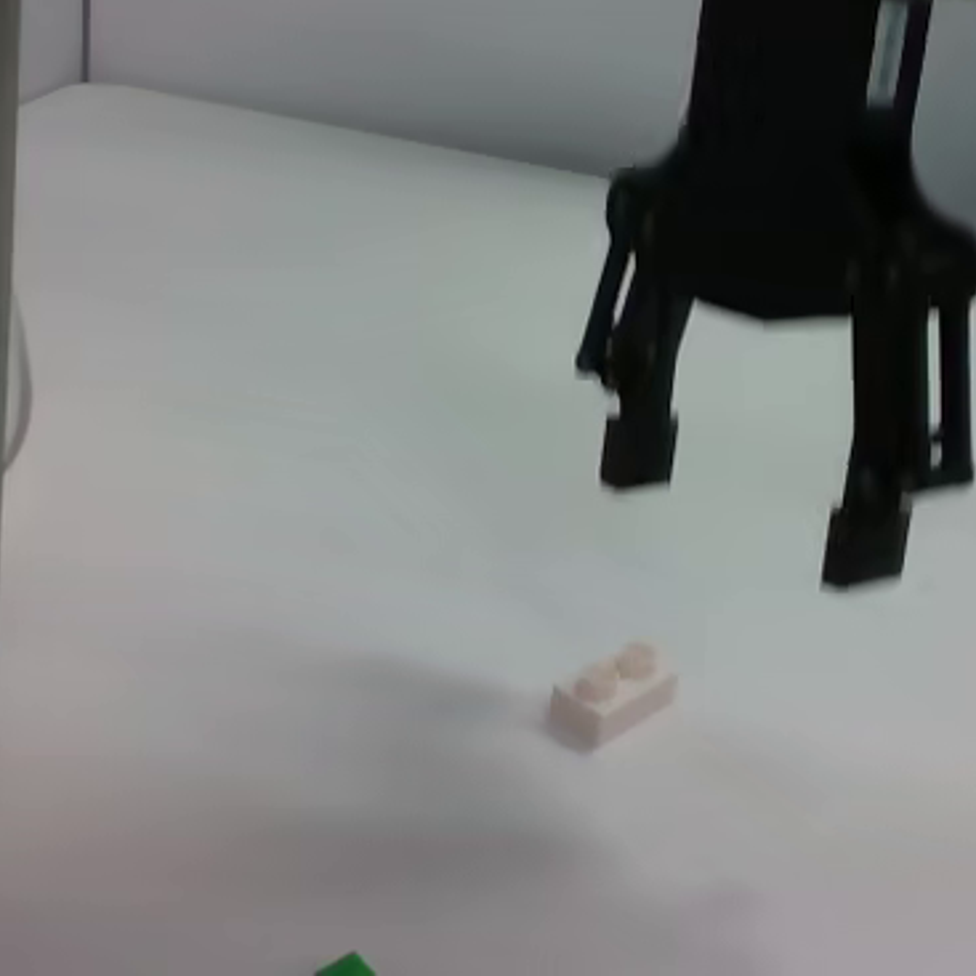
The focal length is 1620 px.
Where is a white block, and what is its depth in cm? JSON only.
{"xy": [612, 698], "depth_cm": 38.9}
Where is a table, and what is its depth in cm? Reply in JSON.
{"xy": [325, 392], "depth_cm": 55.0}
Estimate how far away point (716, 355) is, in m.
0.623
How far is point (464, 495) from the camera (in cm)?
49.4
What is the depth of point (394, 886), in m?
0.335
